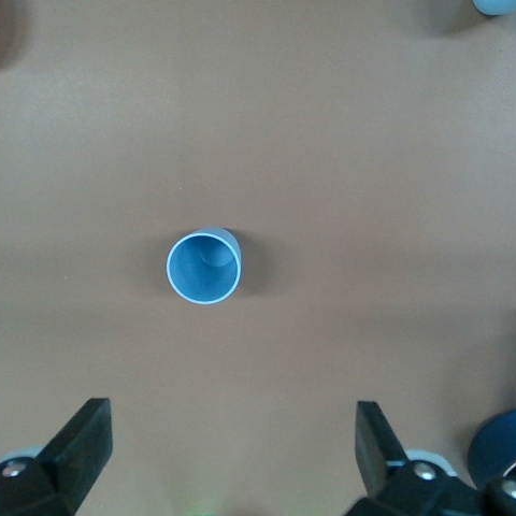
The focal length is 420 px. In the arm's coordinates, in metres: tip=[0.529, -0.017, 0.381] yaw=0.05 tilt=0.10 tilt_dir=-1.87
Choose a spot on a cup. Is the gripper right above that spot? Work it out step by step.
Cup: pixel (203, 262)
Where the gripper would land: (264, 243)
Offset right in the picture ~ -0.077 m
Offset up in the picture ~ -0.023 m
Picture right, in the arm's axes = (cos(yaw), sin(yaw)) = (cos(0.05), sin(0.05)) = (0.999, 0.050)
Picture up, in the arm's axes = (-sin(yaw), cos(yaw)) = (-0.050, 0.999)
Move = offset right * picture right + offset up * picture up = -0.077 * (0.999, 0.050) + (-0.023) * (-0.050, 0.999) = (-0.076, -0.027) m
Target = tip + move = (0.529, -0.017) + (-0.076, -0.027) = (0.453, -0.044) m
Distance to move = sqrt((-0.076)**2 + (-0.027)**2) = 0.081 m
Lined up (within 0.02 m)? 0.081 >= 0.02, so no
